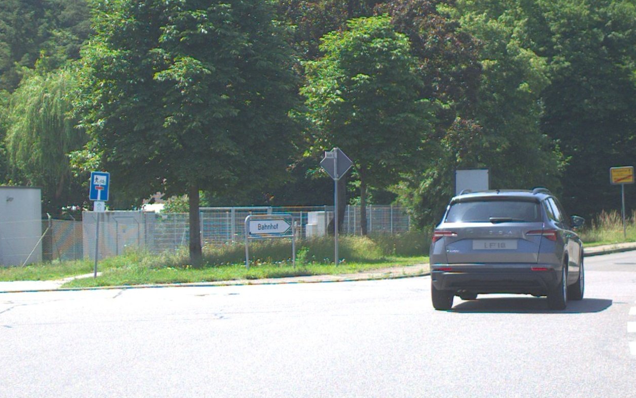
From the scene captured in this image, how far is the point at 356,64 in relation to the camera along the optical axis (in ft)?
168

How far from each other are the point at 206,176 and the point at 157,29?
4.44m

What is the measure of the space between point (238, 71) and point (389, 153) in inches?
265

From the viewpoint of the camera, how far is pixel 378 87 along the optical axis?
5015 cm

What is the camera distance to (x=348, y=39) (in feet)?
170

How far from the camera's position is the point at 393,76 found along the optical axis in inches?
1992

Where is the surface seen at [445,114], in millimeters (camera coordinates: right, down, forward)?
(3721, -2436, 51010)

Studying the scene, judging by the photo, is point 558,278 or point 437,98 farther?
point 437,98

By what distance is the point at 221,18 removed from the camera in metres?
45.3

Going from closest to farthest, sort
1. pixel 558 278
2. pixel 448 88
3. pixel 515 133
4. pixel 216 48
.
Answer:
1. pixel 558 278
2. pixel 216 48
3. pixel 448 88
4. pixel 515 133

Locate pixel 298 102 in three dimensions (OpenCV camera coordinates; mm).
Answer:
(-521, -2583, 47306)

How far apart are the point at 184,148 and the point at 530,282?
965 inches

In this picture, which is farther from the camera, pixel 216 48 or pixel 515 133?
pixel 515 133

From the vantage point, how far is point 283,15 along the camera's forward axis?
46.6 metres

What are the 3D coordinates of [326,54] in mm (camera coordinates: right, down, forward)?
(294, -4699, 57459)

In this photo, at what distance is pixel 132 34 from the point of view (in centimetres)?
4648

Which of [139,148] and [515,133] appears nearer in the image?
[139,148]

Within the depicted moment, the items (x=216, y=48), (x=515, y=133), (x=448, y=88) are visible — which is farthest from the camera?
(x=515, y=133)

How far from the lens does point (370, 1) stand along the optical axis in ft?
189

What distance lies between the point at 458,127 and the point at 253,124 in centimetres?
1517

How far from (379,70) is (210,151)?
25.1 feet

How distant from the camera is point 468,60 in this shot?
187 ft

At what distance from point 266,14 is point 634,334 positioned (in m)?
29.4
